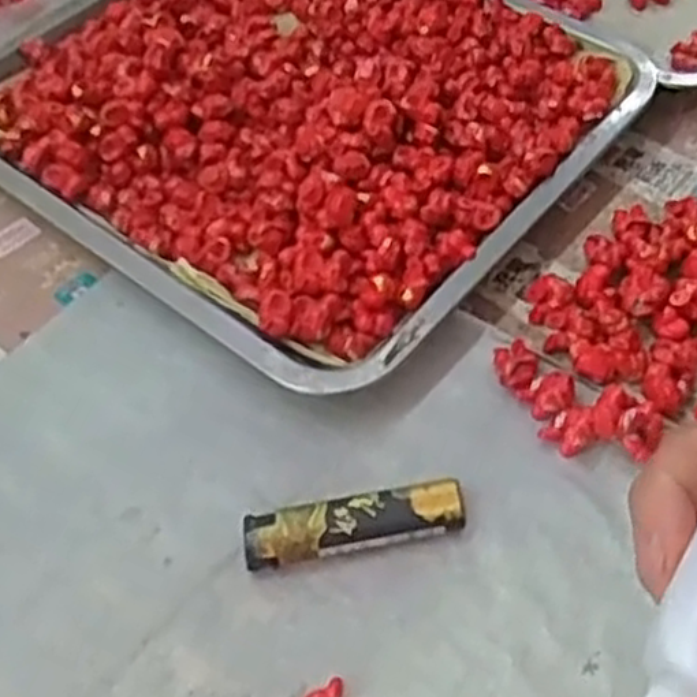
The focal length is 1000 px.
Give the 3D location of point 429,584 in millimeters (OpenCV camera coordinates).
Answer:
(30, 84, 374)

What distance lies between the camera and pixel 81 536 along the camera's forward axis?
0.403 m

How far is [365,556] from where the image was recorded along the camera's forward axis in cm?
38.3

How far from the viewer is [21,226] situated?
1.650 ft

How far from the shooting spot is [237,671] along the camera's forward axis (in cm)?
36.5

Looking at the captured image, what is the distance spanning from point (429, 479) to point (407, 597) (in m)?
0.047

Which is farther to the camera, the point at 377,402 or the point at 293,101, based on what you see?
the point at 293,101

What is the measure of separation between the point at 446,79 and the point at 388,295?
137 mm

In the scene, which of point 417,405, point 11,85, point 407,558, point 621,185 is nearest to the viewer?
point 407,558

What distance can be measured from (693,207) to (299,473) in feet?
0.702

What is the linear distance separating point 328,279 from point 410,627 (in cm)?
14.6

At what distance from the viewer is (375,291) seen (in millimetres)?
430

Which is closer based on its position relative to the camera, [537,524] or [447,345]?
[537,524]

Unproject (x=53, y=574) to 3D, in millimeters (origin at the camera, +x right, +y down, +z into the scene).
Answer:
(-105, 80, 396)

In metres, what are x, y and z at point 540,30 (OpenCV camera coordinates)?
(0.101, -0.168, 0.508)

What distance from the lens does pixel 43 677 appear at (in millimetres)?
374

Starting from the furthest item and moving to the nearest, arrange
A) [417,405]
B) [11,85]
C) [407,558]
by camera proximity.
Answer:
[11,85] → [417,405] → [407,558]

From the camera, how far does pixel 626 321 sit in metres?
0.414

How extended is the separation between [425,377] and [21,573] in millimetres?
167

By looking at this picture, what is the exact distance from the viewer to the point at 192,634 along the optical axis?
37.6cm

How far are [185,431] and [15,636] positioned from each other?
9.1cm

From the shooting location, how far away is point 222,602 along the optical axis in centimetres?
38.1

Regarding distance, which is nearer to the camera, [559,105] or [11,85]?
[559,105]
